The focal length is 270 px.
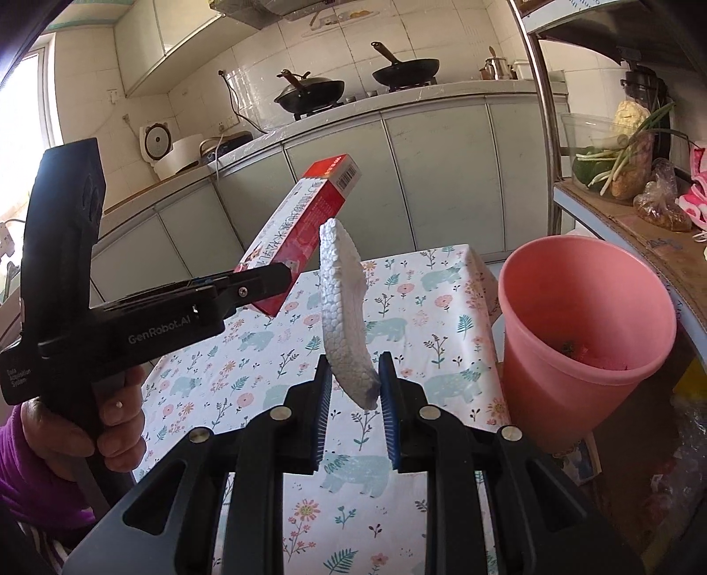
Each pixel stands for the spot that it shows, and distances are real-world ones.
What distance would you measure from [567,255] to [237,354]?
472mm

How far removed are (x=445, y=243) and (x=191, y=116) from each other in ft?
5.955

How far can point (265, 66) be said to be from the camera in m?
1.126

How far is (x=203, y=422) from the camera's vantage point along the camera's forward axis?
0.260 m

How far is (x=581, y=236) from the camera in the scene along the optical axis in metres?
0.260

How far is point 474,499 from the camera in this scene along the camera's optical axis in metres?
0.043

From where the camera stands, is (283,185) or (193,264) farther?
(283,185)

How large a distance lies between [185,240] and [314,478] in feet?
3.224

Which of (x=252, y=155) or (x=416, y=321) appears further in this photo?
(x=252, y=155)

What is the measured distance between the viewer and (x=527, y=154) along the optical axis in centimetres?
78.9

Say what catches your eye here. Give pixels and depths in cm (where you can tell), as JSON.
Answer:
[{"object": "purple sleeve", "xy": [26, 469]}, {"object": "box", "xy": [309, 212], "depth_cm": 18.7}, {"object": "pink bucket", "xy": [574, 335], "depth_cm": 31.3}]

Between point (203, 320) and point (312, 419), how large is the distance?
62 mm

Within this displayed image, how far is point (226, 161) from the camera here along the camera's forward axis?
96.8 centimetres

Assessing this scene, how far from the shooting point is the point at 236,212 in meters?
1.115

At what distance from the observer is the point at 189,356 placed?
378 mm

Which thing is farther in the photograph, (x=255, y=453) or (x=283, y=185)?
(x=283, y=185)

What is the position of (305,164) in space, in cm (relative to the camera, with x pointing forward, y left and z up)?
(96.4, 18.8, 49.5)

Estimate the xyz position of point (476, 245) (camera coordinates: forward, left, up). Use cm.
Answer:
(106.3, -51.8, 19.9)
